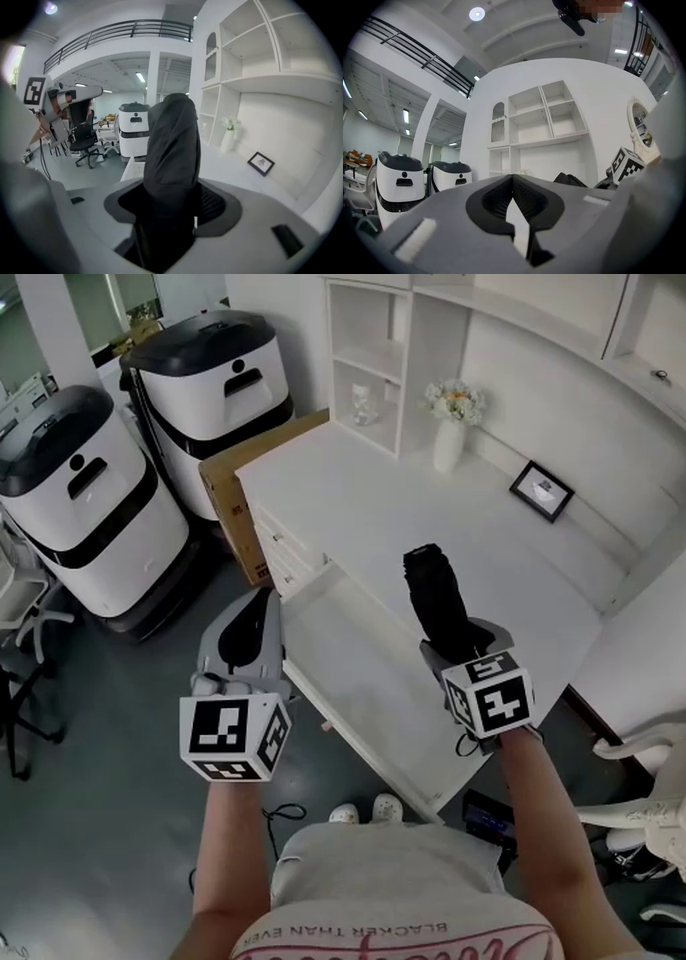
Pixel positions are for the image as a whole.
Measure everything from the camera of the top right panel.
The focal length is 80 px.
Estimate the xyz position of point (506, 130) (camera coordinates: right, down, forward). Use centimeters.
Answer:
(-7.1, -5.9, 83.4)

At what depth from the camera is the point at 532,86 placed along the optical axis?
3.874 feet

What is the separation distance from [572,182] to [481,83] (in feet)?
9.756

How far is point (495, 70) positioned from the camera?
6.766ft

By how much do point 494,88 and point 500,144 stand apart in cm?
144.7

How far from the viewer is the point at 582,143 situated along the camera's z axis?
67.0 centimetres

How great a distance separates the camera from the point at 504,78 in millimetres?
1630

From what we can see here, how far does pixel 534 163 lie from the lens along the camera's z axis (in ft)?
2.831

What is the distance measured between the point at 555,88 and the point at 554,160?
83.7cm

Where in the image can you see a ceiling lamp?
(477, 14)

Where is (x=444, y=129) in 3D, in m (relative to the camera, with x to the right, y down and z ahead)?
(-3.152, -0.311, 3.080)

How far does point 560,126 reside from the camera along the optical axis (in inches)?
32.57

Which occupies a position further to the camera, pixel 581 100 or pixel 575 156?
pixel 581 100

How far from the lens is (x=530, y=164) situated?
876 millimetres

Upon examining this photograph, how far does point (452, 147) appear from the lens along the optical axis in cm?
543.4

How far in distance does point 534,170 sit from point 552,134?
454 millimetres

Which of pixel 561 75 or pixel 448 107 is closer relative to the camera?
pixel 561 75

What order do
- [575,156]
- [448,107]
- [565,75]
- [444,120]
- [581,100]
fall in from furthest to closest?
[444,120] → [448,107] → [565,75] → [581,100] → [575,156]
